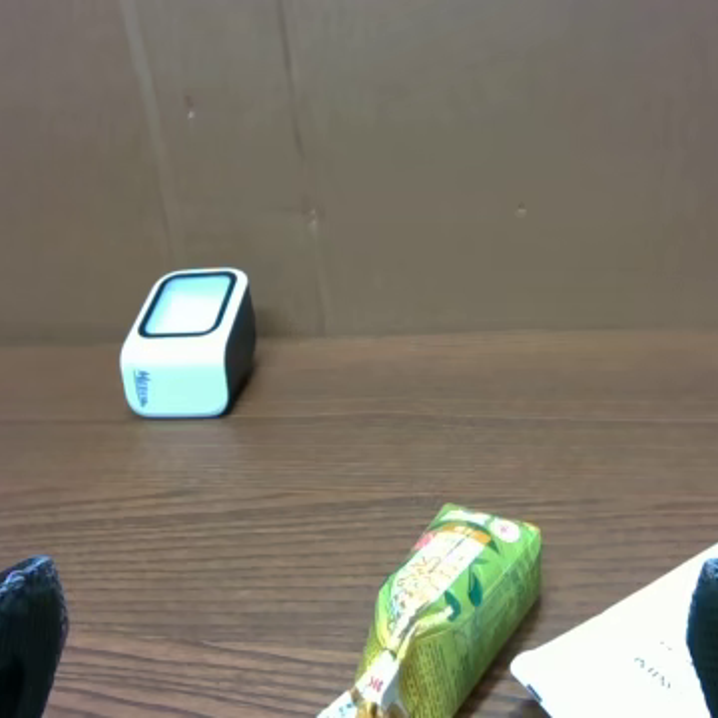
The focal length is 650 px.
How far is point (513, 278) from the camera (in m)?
0.60
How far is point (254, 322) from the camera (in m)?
0.60
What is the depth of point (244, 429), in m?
0.51
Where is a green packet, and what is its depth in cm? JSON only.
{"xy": [455, 597], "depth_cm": 26.3}
